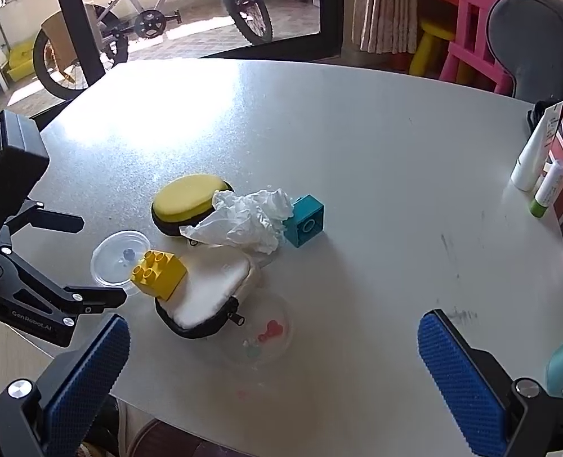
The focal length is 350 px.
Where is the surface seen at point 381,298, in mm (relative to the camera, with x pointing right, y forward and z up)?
(80, 263, -56)

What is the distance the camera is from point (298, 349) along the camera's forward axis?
0.242 meters

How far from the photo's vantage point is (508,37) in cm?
49.9

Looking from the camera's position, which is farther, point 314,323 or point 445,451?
point 314,323

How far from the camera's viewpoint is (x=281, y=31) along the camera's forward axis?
180.4 centimetres

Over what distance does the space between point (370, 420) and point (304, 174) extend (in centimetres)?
24.5

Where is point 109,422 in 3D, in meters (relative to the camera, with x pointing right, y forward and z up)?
(-0.336, 0.546, -0.389)

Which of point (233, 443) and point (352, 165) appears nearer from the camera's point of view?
point (233, 443)

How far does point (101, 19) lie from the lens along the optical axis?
122.7 centimetres

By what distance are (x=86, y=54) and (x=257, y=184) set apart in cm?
124.4

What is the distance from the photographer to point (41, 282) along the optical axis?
19.0 centimetres

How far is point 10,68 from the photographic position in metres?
1.923

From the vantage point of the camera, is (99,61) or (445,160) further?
(99,61)

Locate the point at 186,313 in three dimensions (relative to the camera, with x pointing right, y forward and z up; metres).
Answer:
(-0.066, 0.230, -0.060)

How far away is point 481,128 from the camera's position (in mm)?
397

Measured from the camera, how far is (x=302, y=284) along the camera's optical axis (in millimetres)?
277

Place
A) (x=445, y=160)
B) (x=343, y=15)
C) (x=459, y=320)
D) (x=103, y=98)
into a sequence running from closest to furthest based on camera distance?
1. (x=459, y=320)
2. (x=445, y=160)
3. (x=103, y=98)
4. (x=343, y=15)

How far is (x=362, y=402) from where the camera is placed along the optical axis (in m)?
0.213

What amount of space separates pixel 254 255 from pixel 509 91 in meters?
1.063

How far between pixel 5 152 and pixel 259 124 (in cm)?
32.6

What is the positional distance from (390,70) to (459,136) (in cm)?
123.7

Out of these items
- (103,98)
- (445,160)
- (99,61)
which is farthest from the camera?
(99,61)

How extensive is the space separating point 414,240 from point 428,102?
252 mm
